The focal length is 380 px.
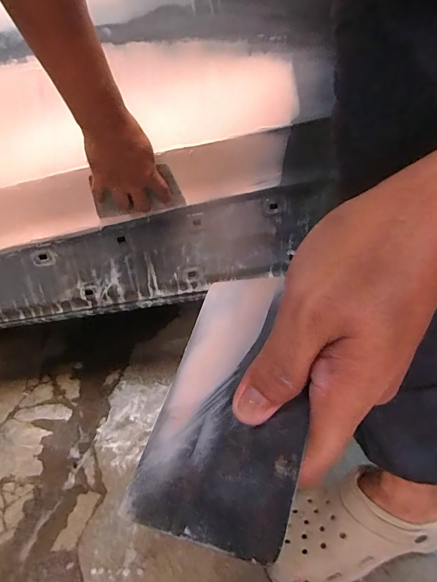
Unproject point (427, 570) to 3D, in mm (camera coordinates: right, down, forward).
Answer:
(262, 351, 474)

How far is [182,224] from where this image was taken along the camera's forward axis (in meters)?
0.648

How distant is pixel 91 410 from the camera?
0.846 meters

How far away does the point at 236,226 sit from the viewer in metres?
0.664

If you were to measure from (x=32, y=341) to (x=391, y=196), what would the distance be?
1165 mm

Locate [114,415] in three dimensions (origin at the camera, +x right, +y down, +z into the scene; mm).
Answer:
(-220, 266, 804)

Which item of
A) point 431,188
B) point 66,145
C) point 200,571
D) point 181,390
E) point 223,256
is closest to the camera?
point 431,188

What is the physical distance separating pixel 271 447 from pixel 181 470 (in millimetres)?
51

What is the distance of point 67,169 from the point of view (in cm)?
57.5

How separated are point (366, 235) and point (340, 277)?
0.066 ft

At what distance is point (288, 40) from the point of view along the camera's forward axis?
522 mm

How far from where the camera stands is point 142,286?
0.694 meters

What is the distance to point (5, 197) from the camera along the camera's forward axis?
58.1cm

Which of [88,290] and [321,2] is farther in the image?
[88,290]

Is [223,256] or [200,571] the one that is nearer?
[200,571]

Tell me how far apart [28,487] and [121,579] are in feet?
0.875

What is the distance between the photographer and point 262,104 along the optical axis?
549 millimetres

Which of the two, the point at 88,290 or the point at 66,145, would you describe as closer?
the point at 66,145

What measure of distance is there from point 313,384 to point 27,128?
0.578 m

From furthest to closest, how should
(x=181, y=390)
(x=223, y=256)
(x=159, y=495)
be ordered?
(x=223, y=256), (x=181, y=390), (x=159, y=495)

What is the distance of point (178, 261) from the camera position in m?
0.677

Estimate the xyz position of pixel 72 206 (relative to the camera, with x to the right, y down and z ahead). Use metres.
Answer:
(-0.235, -0.137, 0.606)

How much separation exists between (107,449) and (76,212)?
44.5 cm
